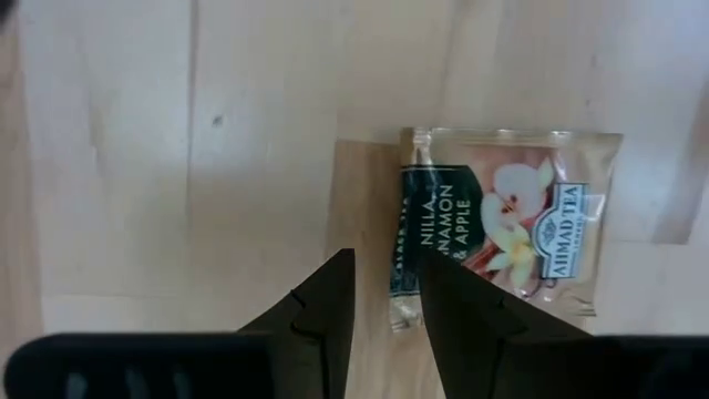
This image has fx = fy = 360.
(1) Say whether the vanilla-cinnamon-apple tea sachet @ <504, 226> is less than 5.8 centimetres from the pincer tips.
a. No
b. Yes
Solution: b.
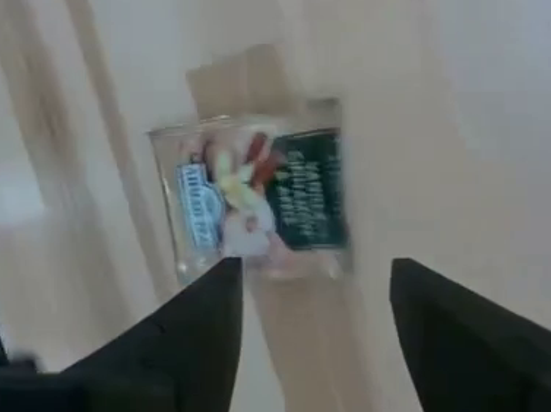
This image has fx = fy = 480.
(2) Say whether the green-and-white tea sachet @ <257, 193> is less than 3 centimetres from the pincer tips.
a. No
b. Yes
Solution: a.
